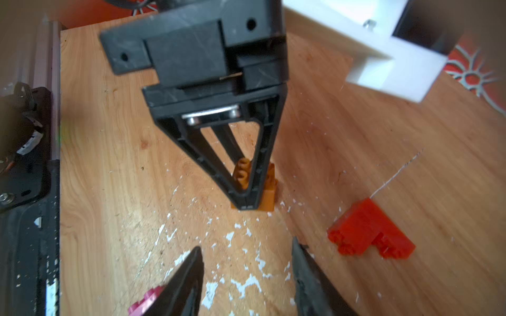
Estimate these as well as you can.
Prompt: Tool tip moves 2.1in along its heading. Still short of the glossy red lego at (364, 227) afterwards? Reply YES or NO.
Response: YES.

Prompt: In image terms, is the glossy red lego at (364, 227) left of the end effector? Reply YES or NO.
Response: NO.

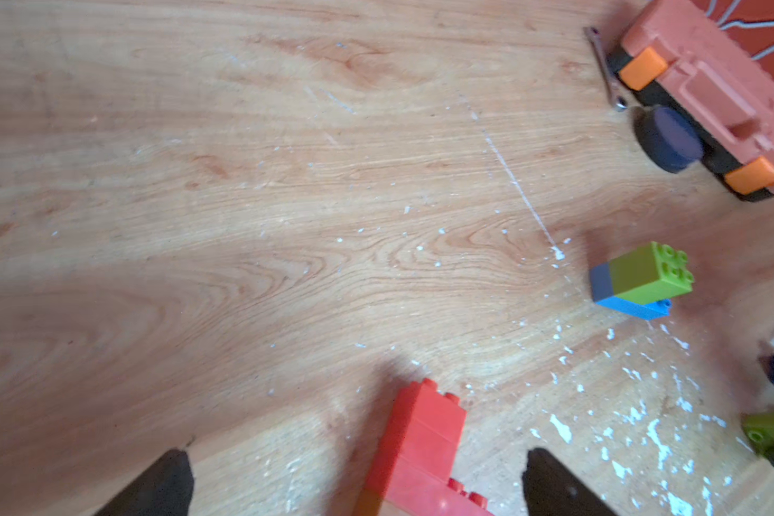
Prompt: Tool tip moves 3.2in along its heading. Still short of the green brick at (651, 274) afterwards? Reply YES or NO.
Response: YES.

Prompt: In image terms, is the studded blue brick at (651, 311) left of the end effector? Reply YES or NO.
Response: NO.

